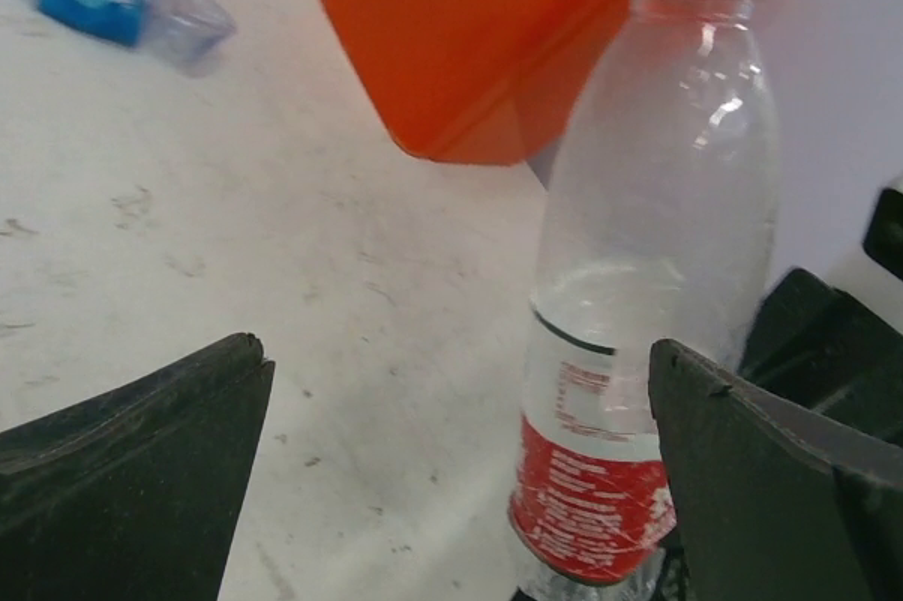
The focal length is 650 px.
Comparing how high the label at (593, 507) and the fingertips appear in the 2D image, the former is lower.
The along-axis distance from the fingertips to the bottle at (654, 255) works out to 0.021 m.
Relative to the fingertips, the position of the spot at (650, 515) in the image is lower.
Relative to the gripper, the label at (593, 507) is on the right.
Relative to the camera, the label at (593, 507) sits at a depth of 0.186 m.
